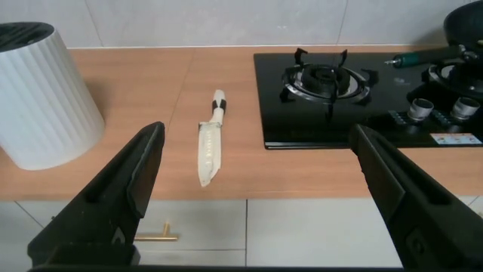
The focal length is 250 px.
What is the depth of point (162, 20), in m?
0.766
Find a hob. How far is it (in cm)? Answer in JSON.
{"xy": [362, 98], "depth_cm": 56.9}
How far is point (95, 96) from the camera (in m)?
0.595
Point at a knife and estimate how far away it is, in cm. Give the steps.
Location: (210, 147)
Endpoints: (198, 137), (221, 139)
Size in pixels = sqrt((221 - 198)^2 + (139 - 137)^2) = 23 px
Physical size: about 4.4 cm
Depth = focal length * physical size / size in pixels = 250 * 4.4 / 23 = 47.8 cm
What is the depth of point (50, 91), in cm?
37.3
